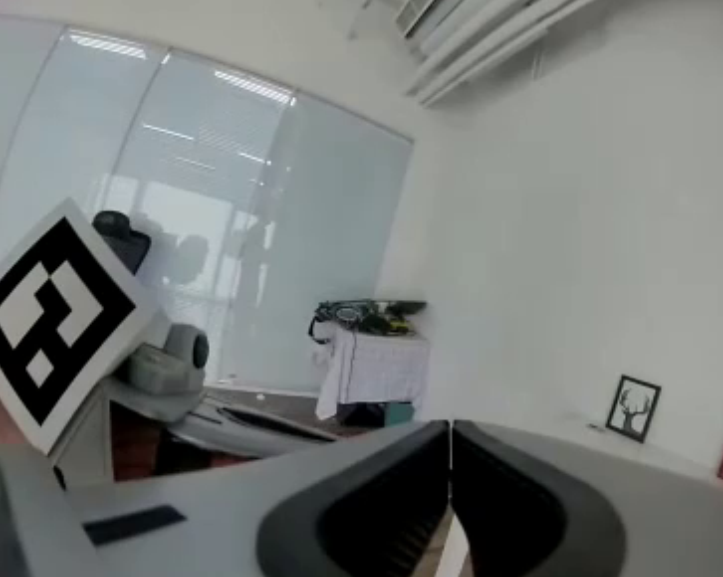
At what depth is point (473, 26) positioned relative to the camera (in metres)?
1.538

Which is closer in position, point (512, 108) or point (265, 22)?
point (512, 108)

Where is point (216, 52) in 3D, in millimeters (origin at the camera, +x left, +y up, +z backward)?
(1323, 1880, -2126)

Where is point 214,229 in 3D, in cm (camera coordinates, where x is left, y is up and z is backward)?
(113.9, 43.2, -231.5)

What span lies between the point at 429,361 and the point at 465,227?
39.48 inches

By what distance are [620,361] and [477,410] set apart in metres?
0.855

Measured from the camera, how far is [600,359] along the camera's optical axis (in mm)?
884

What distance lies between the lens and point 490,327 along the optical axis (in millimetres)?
1552

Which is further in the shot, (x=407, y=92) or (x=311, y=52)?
(x=407, y=92)

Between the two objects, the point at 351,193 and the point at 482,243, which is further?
the point at 351,193

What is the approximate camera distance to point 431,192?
2804 mm

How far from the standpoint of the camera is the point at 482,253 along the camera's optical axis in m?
1.772

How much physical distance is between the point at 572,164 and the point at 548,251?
1.605ft

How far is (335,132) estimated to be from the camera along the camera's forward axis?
252.6 centimetres

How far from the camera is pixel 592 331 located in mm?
944

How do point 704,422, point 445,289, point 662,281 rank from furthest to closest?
1. point 445,289
2. point 662,281
3. point 704,422

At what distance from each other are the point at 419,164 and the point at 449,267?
4.044ft

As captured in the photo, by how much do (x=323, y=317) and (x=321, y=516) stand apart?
2360 millimetres

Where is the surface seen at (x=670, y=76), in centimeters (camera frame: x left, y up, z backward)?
(-126.1, 95.7, -67.9)

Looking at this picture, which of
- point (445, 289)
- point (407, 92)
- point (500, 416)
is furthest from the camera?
point (407, 92)

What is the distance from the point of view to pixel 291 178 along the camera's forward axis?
2455 mm

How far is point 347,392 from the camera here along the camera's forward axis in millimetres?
1968

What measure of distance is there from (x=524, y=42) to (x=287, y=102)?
1.914 meters
